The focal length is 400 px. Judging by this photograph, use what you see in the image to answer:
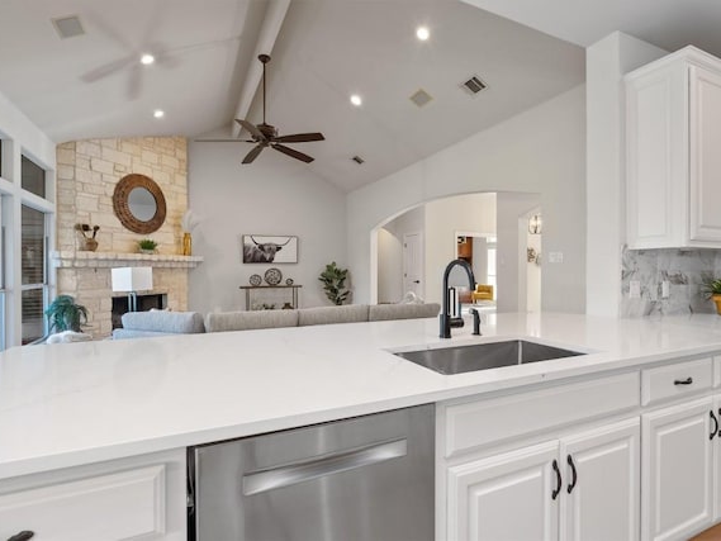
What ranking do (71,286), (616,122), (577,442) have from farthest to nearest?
(71,286) > (616,122) > (577,442)

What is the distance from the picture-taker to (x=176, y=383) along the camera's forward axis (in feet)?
3.47

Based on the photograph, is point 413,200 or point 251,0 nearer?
point 251,0

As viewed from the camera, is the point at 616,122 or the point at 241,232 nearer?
the point at 616,122

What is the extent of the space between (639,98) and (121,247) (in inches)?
252

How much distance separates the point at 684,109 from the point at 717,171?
0.44m

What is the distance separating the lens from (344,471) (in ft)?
3.03

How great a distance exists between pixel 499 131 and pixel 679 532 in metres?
4.04

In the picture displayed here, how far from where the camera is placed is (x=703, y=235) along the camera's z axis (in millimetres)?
2232

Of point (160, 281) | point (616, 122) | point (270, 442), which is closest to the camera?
point (270, 442)

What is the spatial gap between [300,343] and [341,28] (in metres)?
3.74

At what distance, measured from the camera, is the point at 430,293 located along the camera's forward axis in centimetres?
791

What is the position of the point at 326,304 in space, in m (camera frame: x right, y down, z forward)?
(-0.69, 0.69, 7.97)

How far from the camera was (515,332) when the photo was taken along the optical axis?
1.87 m

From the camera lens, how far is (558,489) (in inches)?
48.6

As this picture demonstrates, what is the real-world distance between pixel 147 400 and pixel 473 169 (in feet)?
15.8

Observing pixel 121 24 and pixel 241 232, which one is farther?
pixel 241 232

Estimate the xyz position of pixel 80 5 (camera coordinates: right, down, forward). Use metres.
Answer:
(-2.00, -1.89, 2.81)

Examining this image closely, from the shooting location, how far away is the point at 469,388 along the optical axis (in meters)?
1.05

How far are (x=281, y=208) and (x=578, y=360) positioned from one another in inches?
278

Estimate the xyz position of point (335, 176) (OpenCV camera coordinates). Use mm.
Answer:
(-503, -1864, 7889)

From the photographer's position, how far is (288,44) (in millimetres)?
4740

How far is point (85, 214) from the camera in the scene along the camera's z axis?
552 centimetres
